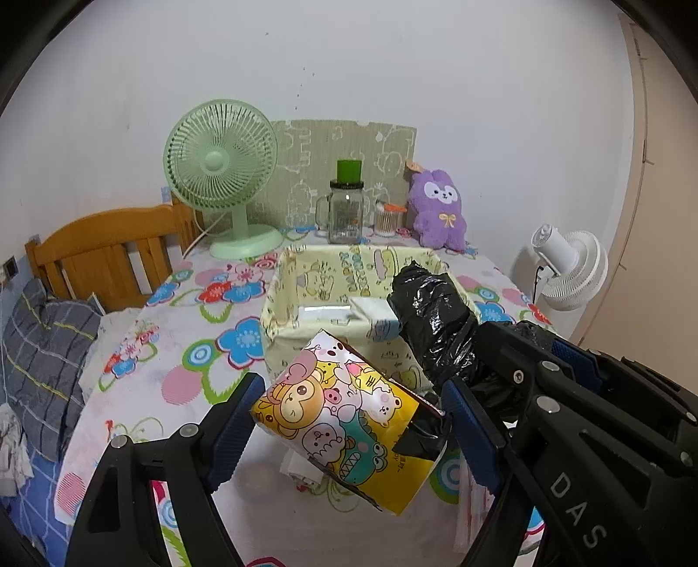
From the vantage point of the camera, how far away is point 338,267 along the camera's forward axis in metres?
0.337

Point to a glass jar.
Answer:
[347, 214]

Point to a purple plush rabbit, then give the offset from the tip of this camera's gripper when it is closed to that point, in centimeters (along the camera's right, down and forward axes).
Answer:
[439,210], offset (20.1, -25.3, 43.9)

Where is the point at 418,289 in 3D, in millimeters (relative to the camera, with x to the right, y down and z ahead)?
(34, -8, 134)

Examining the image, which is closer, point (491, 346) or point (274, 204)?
point (491, 346)

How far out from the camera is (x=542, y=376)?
6.5 cm

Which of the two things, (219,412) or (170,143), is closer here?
(219,412)

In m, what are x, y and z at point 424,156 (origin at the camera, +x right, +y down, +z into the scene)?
(0.189, -0.387, 0.608)

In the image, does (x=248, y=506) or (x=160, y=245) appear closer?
(x=248, y=506)

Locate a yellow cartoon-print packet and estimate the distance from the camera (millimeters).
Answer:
(345, 419), 93 millimeters

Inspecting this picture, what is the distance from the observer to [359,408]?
9.7 centimetres

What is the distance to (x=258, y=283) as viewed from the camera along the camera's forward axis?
0.437 meters

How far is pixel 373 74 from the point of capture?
1.536 feet

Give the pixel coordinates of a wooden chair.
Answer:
(105, 257)

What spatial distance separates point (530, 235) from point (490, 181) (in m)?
0.275

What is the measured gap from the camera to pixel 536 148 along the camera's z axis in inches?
23.24

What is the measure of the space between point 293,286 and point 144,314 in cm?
27.2

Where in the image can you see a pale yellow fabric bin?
(284, 305)

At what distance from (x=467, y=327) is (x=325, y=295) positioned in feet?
0.845

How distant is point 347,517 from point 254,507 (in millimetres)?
75

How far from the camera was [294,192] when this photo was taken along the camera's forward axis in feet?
2.061

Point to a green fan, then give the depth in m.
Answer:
(220,175), 0.377 m

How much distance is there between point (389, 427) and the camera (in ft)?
0.310
